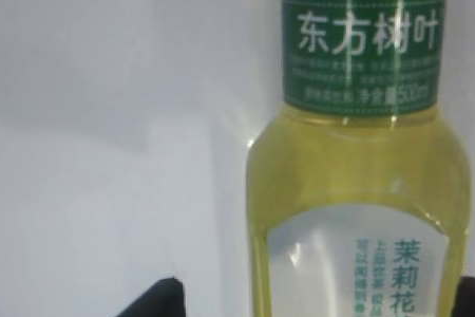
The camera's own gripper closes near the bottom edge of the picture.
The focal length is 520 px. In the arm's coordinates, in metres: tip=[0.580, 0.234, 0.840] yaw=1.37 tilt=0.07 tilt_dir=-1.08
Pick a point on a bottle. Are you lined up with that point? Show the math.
Bottle: pixel (357, 259)
Where the gripper would land: (321, 291)
Gap right in the picture ~ 0.008 m
Gap up in the picture ~ 0.010 m
Picture right, in the arm's axes = (cos(yaw), sin(yaw)) = (cos(1.37), sin(1.37)) = (0.199, 0.980)
Picture up, in the arm's axes = (-sin(yaw), cos(yaw)) = (-0.980, 0.199)
Move = gap right * picture right + gap up * picture up = 0.008 * (0.199, 0.980) + 0.010 * (-0.980, 0.199) = (-0.008, 0.010) m
New position = tip + move = (0.580, 0.234) + (-0.008, 0.010) = (0.572, 0.244) m
Length of the move = sqrt((-0.008)**2 + 0.010**2) = 0.013 m
Lined up (within 0.02 m)? 0.013 < 0.02, so yes
